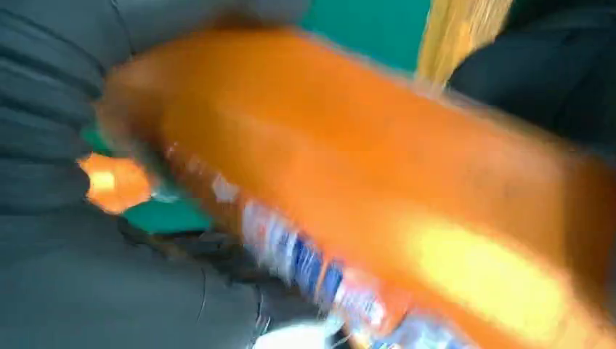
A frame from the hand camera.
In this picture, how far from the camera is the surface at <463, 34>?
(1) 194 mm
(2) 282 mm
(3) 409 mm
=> (3) 409 mm
